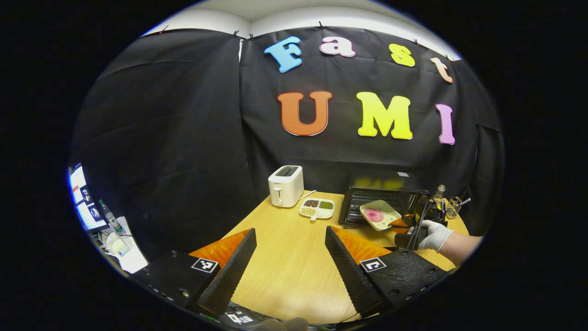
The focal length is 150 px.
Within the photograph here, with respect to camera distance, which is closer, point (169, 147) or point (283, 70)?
point (169, 147)

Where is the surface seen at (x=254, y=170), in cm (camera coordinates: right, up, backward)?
(-26.2, -1.2, -97.3)

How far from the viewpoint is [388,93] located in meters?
0.607

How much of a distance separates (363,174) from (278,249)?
461 mm

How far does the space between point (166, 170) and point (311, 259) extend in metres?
0.733

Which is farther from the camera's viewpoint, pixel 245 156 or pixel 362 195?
pixel 245 156

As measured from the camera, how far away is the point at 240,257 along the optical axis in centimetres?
9.1

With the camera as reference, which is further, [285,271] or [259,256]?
[259,256]

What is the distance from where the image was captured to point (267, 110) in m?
0.815

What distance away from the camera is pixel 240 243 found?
105 millimetres

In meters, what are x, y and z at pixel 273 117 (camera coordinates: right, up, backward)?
(-0.116, 0.349, -0.833)

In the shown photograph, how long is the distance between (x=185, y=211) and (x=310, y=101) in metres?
0.995

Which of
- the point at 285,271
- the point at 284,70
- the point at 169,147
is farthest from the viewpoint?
the point at 284,70

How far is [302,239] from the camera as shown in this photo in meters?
0.459

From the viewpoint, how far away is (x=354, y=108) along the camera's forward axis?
70.7cm

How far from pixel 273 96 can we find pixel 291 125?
0.802 feet

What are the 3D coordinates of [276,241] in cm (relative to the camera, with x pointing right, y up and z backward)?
(-5.8, -28.8, -45.6)

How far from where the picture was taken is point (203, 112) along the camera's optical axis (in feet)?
1.992

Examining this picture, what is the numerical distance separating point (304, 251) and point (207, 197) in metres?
0.613

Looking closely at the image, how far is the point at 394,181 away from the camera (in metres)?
0.466

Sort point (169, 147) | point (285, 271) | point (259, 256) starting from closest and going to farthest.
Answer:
point (285, 271) < point (259, 256) < point (169, 147)

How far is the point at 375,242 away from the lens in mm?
395

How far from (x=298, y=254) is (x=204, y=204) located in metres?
0.606
